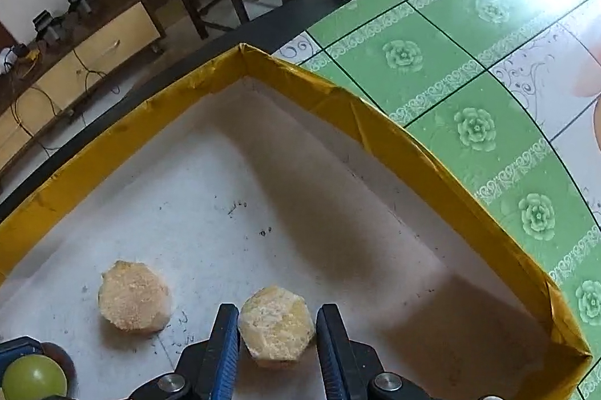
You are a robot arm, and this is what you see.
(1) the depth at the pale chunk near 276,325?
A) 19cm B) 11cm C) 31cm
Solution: B)
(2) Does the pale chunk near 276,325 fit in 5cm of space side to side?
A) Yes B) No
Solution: A)
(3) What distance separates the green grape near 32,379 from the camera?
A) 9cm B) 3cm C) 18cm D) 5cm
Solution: A)
